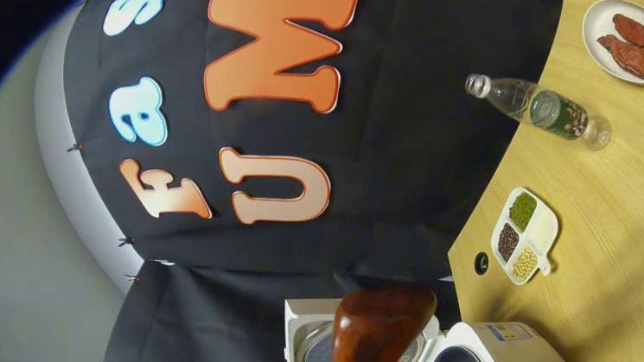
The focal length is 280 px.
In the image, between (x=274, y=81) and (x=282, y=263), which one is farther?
(x=282, y=263)

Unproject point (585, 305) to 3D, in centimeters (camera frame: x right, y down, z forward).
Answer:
(35.6, 16.9, 20.9)

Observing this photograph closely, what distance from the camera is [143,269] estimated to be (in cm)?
109.4

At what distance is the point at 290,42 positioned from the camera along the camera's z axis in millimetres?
509

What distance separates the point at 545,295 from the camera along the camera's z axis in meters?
0.305

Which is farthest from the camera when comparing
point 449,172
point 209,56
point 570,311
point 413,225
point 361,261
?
point 361,261

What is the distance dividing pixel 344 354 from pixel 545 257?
0.432 meters

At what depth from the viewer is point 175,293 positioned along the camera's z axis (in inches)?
40.52

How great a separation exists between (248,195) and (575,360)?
33.91 inches

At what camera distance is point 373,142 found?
0.644 meters

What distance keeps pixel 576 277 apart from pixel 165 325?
4.356ft

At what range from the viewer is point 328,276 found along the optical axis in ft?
3.348

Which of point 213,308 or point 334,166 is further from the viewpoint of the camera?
point 213,308

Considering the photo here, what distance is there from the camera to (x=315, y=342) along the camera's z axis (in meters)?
0.330

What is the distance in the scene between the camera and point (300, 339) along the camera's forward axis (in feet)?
1.062

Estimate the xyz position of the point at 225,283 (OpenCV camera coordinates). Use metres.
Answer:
(-0.437, 0.480, 1.083)

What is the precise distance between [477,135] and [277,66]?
0.483 metres
